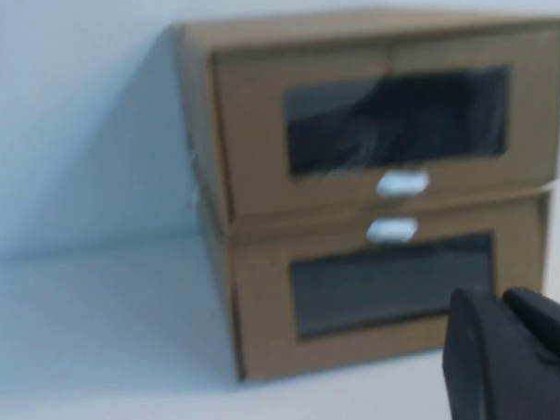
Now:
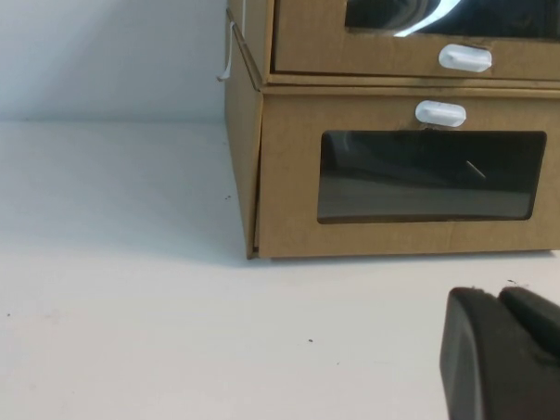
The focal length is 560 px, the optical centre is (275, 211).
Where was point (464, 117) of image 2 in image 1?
[412, 231]
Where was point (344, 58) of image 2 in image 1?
[295, 199]
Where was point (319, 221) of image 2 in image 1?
[300, 338]
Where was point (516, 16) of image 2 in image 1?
[443, 138]
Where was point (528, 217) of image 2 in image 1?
hidden
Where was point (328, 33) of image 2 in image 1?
[278, 181]
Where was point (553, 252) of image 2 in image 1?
hidden
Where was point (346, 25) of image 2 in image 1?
[292, 172]
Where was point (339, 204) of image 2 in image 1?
[315, 321]
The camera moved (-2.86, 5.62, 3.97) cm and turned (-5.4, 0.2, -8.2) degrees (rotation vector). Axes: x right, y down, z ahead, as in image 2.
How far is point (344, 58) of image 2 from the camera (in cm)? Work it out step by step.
In image 1: (295, 199)
Lens distortion: small
Corrected for the turn = (295, 199) rotated by (5.4, -0.2, 8.2) degrees = (298, 149)
Parallax in y = 149 − 58 = 91 px
Pixels from centre = 149 − 211 = -62 px
Depth = (focal length × move down − pixels from centre × move ahead) / parallax = (560 × 5.62 − (-62) × 3.97) / 91 = (3147.2 − (-246.14)) / 91 = 3393.34 / 91 = 37.3 cm
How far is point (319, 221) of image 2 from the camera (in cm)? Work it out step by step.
In image 1: (300, 338)
Lens distortion: small
Corrected for the turn = (300, 338) rotated by (5.4, -0.2, 8.2) degrees = (283, 286)
Parallax in y = 286 − 221 = 65 px
Pixels from centre = 286 − 211 = 75 px
Depth = (focal length × move down − pixels from centre × move ahead) / parallax = (560 × 5.62 − 75 × 3.97) / 65 = (3147.2 − 297.75) / 65 = 2849.45 / 65 = 43.8 cm
